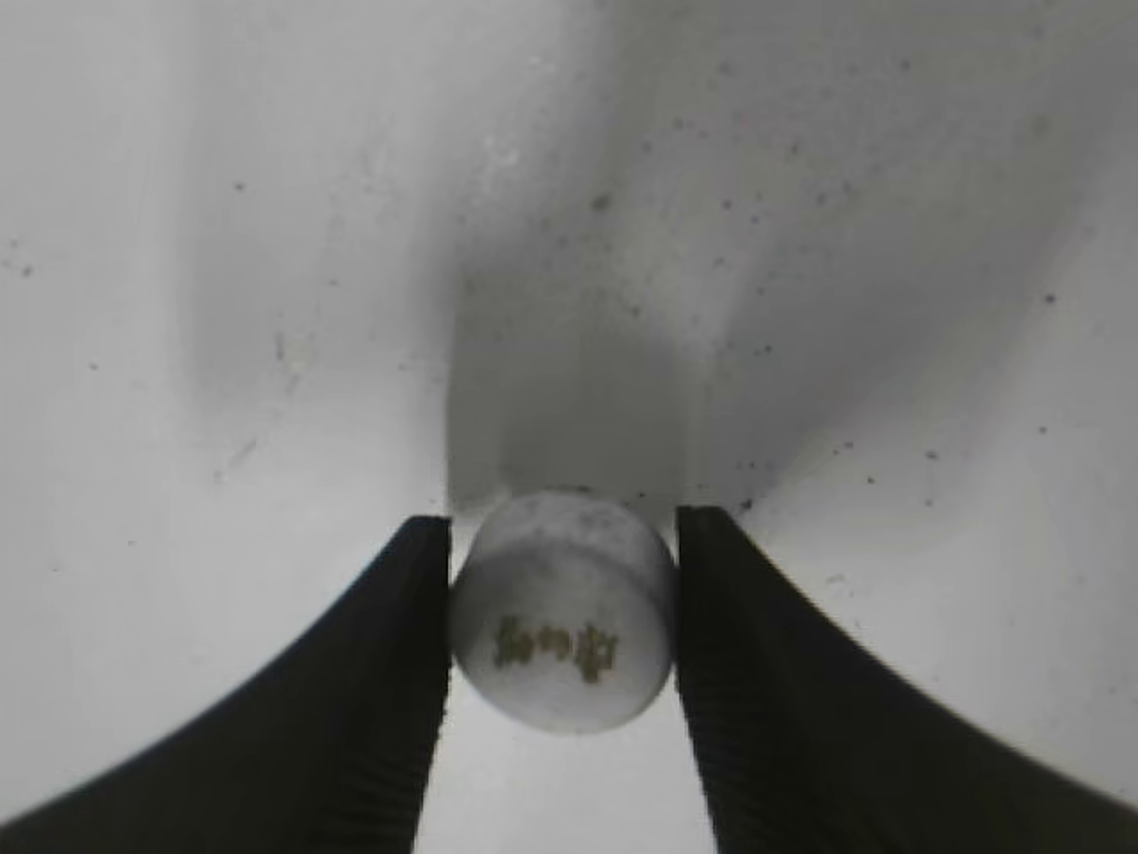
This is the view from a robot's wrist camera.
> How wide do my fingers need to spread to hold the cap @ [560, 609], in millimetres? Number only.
28
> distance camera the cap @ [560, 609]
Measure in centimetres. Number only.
10.4
